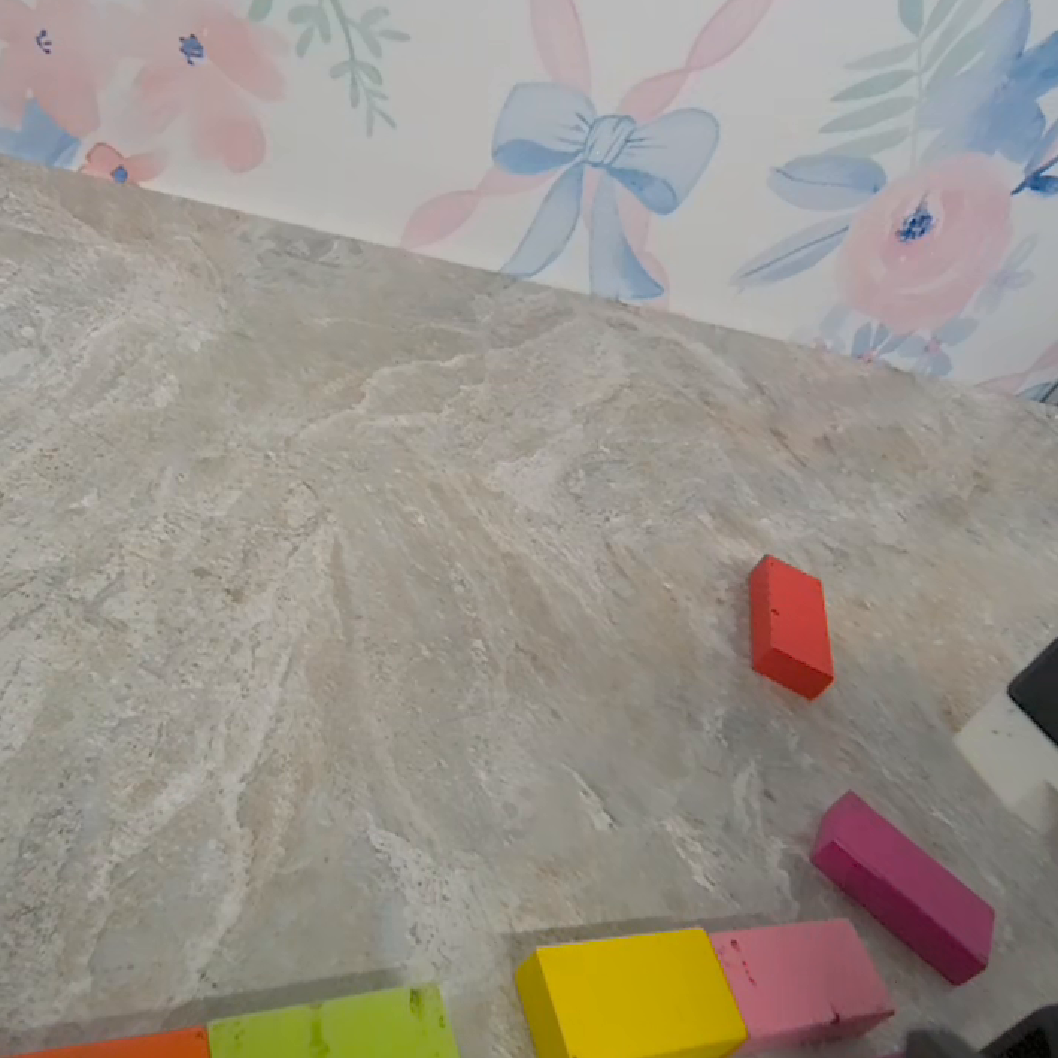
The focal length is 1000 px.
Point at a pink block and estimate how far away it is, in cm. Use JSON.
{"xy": [873, 861], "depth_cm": 33.6}
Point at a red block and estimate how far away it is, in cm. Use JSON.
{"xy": [793, 661], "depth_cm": 39.5}
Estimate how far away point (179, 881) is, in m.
0.26
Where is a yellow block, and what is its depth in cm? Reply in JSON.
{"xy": [624, 1003], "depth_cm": 26.3}
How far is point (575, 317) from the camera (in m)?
0.56
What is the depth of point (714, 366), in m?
0.58
